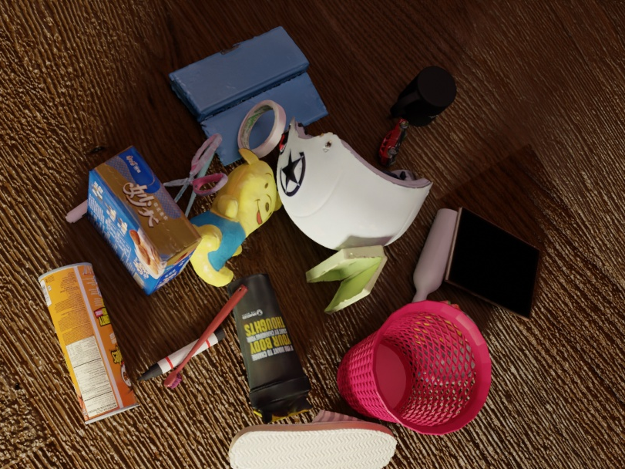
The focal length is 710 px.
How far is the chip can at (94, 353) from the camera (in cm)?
100.3
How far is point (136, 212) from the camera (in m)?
0.964
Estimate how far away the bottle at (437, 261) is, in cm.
123.2
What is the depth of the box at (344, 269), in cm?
110.2
